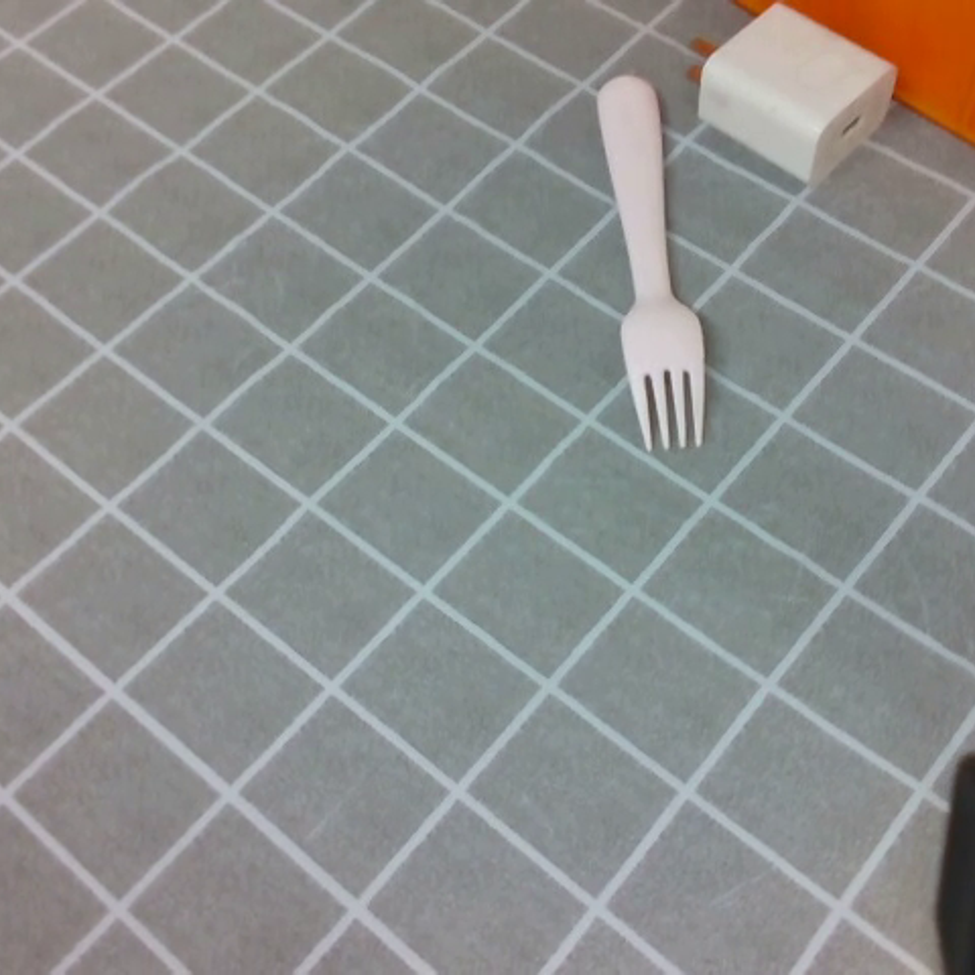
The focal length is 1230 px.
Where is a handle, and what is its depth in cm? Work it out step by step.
Pixel: (626, 100)
Endpoints: (613, 191), (664, 184)
Span in the image = √((664 − 613)² + (191 − 184)²) = 51 px
Real span ≈ 1.8 cm
Distance from the camera = focal length × real span / span in the image = 1230 × 1.8 / 51 = 43.4 cm
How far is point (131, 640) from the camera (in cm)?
36.8
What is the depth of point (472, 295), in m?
0.427
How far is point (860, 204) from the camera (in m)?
0.442
